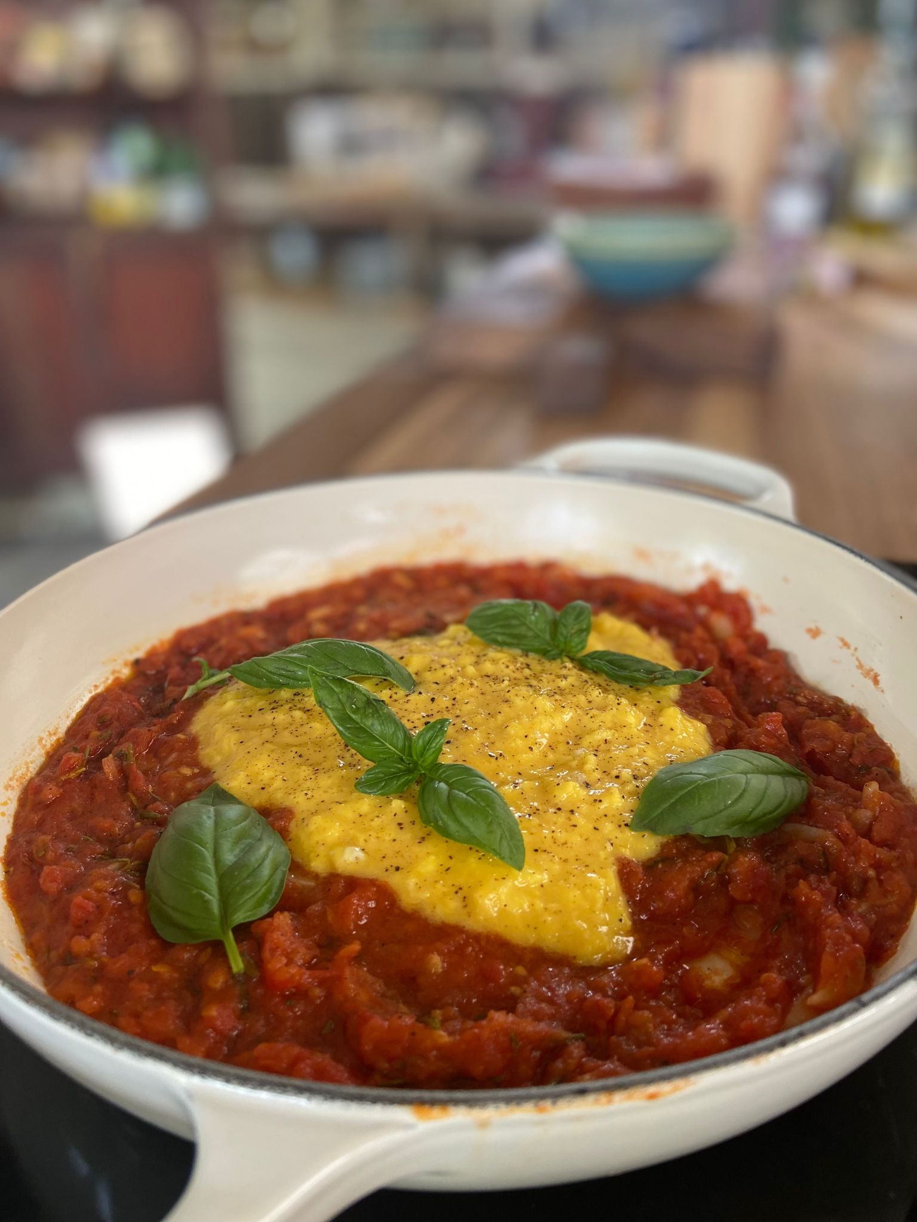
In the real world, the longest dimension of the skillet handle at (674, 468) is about 0.11 m.
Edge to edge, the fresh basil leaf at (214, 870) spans 0.04 m.
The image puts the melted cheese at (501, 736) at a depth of 0.52 m.
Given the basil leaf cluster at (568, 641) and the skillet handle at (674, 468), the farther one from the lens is the skillet handle.
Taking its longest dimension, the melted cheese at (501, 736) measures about 0.16 m.
